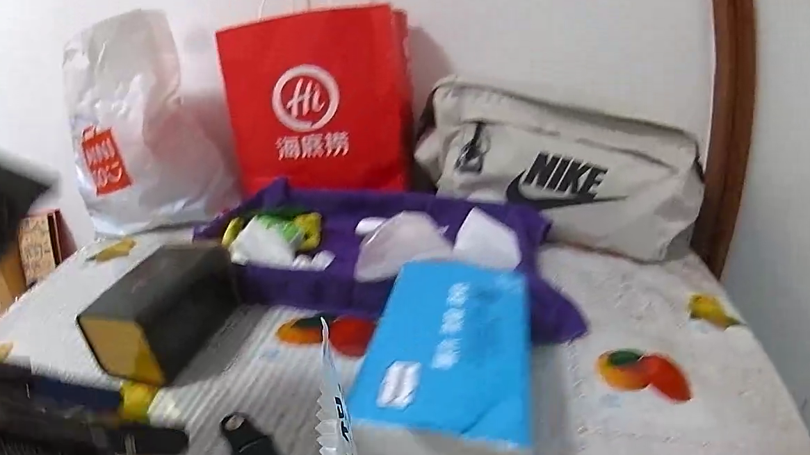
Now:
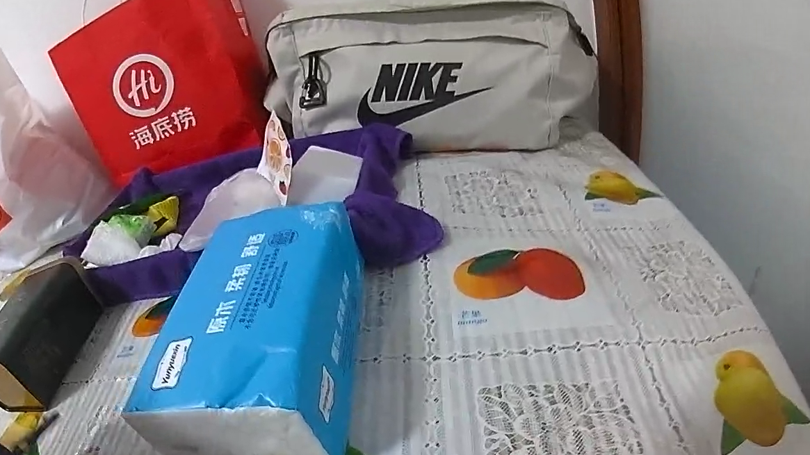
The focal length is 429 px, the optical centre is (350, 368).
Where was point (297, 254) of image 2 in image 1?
[505, 314]
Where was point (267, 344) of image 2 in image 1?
[499, 388]
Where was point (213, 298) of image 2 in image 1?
[429, 332]
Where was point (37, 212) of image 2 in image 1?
[160, 186]
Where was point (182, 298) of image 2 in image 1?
[388, 322]
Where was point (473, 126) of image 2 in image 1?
[603, 228]
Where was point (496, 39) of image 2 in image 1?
[638, 155]
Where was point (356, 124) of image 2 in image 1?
[501, 200]
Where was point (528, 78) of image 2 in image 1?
[656, 196]
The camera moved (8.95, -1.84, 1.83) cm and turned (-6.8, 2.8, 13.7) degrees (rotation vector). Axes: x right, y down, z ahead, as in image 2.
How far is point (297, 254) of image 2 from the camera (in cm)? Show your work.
Same point in image 1: (505, 314)
Lens distortion: too large to triangulate
Estimated depth ≈ 20.9 cm
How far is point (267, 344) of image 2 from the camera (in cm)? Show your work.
Same point in image 1: (499, 388)
Lens distortion: small
Without the rotation = (499, 388) rotated by (6.8, -2.8, -13.7) degrees = (471, 304)
Disparity in x = 471 − 267 = 204 px
Pixels from centre = 471 − 350 = 121 px
Depth = (focal length × move right − pixels from centre × move ahead) / disparity = (429 × 8.95 − 121 × 1.83) / 204 = (3839.55 − 221.43) / 204 = 3618.12 / 204 = 17.7 cm
